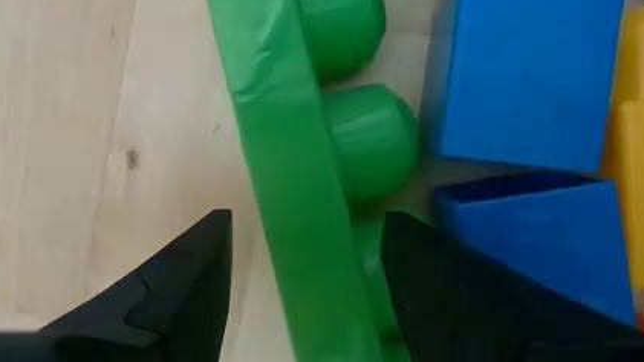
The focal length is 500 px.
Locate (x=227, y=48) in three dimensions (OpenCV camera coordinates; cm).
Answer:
(-1.8, -2.6, 9.3)

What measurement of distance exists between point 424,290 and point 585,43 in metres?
0.053

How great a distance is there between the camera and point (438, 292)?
8.5cm

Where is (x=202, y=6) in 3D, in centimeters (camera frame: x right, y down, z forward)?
(-3.1, -4.6, 12.5)

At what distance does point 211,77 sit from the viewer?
0.127 meters

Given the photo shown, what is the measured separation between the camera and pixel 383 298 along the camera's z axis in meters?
0.108

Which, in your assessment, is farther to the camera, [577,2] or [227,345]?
[227,345]

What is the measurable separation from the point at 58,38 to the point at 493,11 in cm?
10.9

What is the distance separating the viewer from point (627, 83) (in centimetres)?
10.0

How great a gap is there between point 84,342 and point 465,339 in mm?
57

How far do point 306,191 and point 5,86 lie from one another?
96 millimetres

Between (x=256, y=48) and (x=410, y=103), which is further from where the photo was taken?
(x=410, y=103)

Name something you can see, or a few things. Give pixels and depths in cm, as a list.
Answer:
- green brick [300,203]: 9.6 cm

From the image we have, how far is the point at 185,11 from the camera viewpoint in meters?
0.126

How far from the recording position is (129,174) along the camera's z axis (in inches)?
5.14

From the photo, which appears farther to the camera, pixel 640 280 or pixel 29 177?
pixel 29 177

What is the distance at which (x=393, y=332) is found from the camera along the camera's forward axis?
0.107m

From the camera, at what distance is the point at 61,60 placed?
0.418 feet
